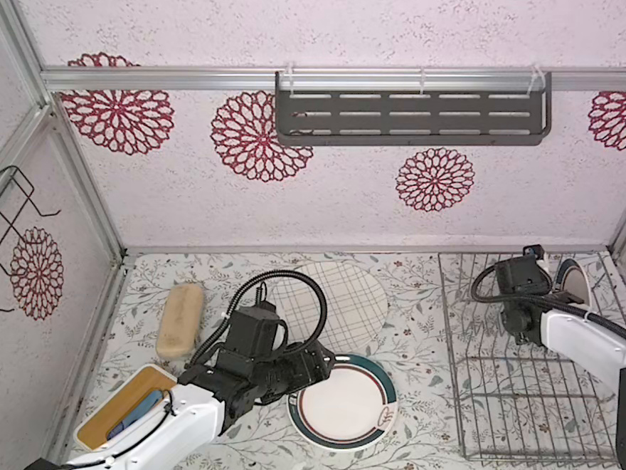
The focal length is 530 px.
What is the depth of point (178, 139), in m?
1.053
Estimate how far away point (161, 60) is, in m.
0.928
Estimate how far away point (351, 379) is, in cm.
100.3
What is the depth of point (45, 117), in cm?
94.1
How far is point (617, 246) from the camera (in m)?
1.264
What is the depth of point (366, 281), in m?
1.169
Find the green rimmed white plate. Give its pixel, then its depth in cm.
(337, 430), 93.6 cm
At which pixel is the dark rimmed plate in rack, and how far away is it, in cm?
(572, 273), 104.8 cm
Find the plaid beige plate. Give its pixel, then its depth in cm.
(356, 307), 112.3 cm
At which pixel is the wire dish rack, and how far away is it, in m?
(516, 401), 0.978 m
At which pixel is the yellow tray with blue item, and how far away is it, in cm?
(148, 381), 95.1 cm
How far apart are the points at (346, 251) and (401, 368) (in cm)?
34.1
